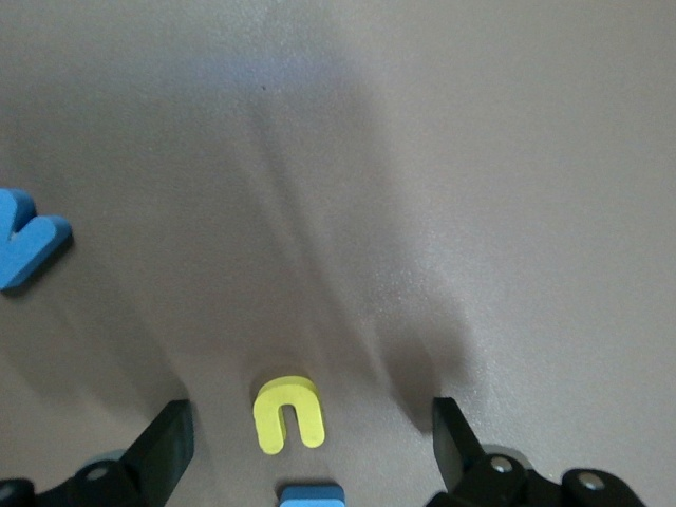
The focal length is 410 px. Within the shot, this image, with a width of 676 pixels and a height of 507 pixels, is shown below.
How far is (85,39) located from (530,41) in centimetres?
14.8

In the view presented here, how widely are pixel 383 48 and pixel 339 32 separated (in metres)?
0.016

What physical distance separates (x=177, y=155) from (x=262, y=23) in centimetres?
5.2

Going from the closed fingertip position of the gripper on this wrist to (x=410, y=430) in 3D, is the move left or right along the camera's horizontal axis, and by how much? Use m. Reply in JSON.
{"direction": "right", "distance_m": 0.036}

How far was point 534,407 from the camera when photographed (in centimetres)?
15.0

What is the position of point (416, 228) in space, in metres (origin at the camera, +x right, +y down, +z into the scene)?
(0.027, -0.009, 0.142)

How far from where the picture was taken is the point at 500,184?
5.59 inches

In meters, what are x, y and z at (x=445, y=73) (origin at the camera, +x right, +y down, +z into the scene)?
(0.035, -0.062, 0.138)

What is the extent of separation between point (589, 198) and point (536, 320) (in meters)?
0.047

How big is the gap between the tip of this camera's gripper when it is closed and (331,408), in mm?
19

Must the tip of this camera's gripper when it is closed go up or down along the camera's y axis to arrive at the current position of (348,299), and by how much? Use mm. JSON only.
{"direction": "up", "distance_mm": 44}

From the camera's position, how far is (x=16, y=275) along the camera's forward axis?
0.430ft

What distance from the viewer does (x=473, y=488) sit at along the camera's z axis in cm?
9.4

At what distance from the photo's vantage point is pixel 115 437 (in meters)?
0.145

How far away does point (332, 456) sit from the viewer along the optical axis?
0.149 meters

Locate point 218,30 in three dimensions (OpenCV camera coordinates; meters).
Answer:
(-0.040, -0.074, 0.134)

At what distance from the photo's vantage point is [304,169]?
0.139m

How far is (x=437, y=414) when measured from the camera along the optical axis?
138mm

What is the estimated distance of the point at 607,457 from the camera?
6.03 inches

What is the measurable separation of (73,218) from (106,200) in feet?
0.042

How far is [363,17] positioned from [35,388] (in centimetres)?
17.1

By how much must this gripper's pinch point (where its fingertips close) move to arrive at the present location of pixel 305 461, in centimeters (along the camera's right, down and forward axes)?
(-0.2, 1.6, -1.5)
